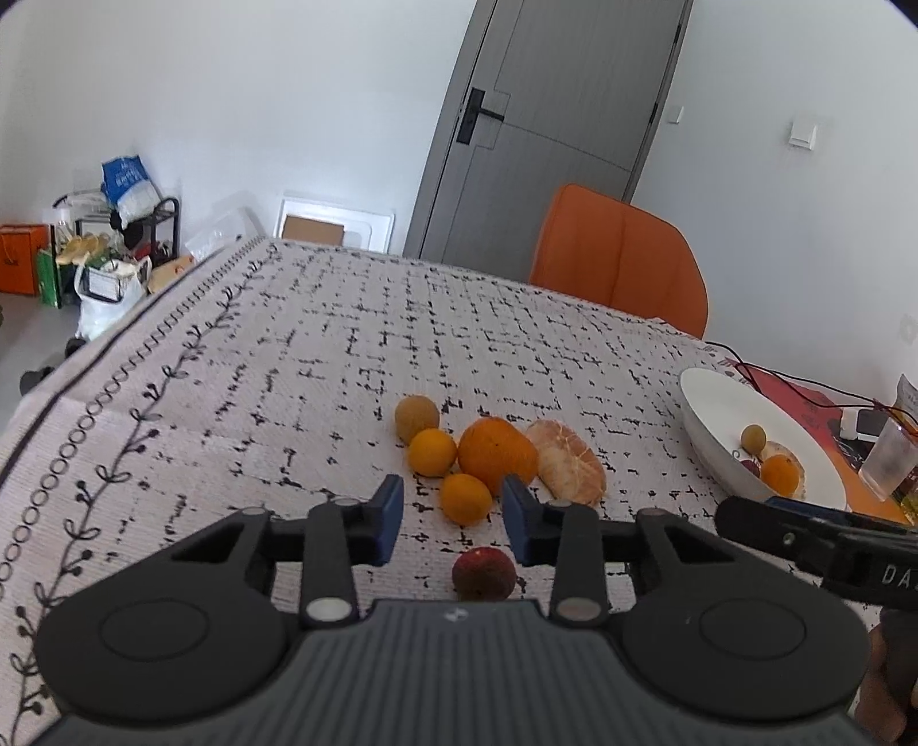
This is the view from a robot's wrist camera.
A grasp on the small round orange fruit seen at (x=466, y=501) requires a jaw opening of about 2.5 centimetres.
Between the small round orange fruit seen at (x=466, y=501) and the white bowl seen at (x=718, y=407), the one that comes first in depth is the small round orange fruit.
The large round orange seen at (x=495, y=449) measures 4.2 centimetres across.
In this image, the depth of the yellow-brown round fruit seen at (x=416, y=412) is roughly 23.1 centimetres.
